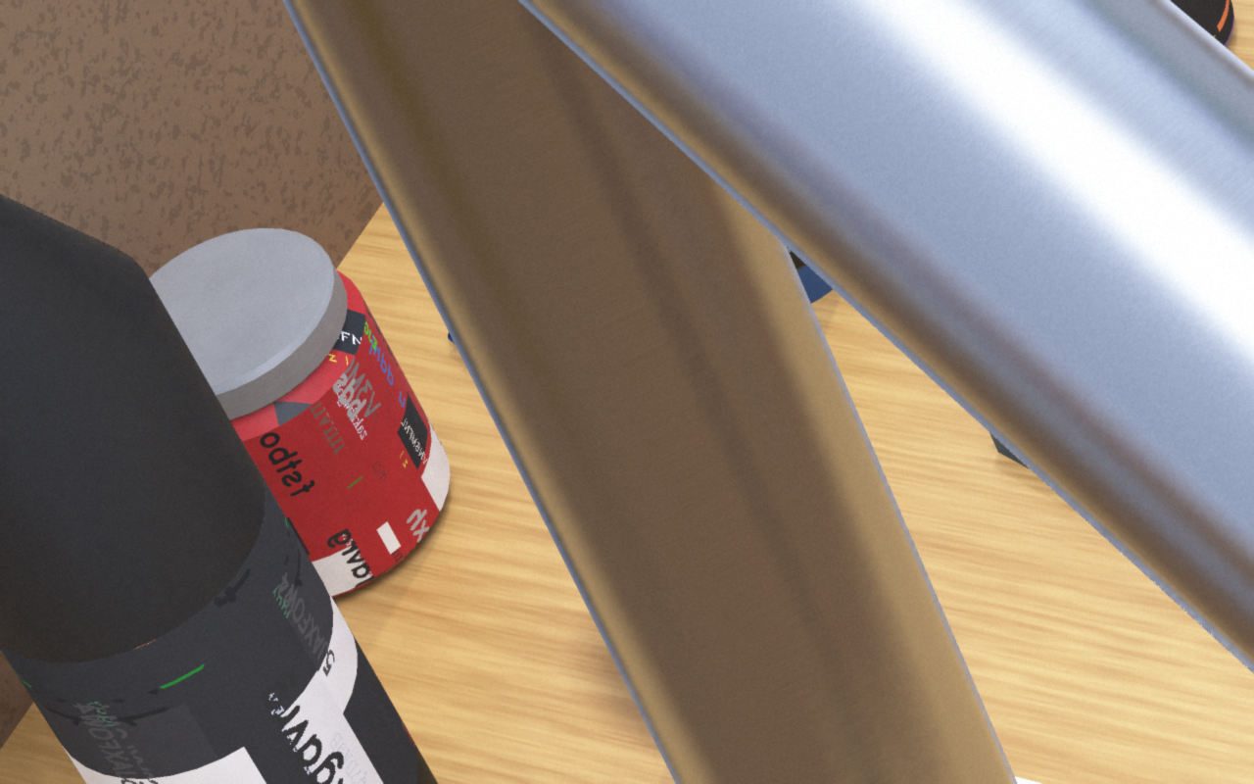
The jar at [312, 397] appears at a camera distance of 1.60 metres.
Point [122, 186] sits 1.68 metres from the camera.
Out of point [209, 710] and point [1247, 259], closest to the camera is point [1247, 259].
Measured point to point, the jar at [312, 397] and point [279, 209] are 0.16 metres apart.
In camera coordinates, point [279, 209] has a depth of 1.74 metres.
The camera depth at point [33, 112] is 1.64 metres.
Depth comparison of point [1146, 465] and point [348, 460]: the farther is point [348, 460].
The estimated distance from point [33, 112] to point [122, 186] is 0.05 metres.
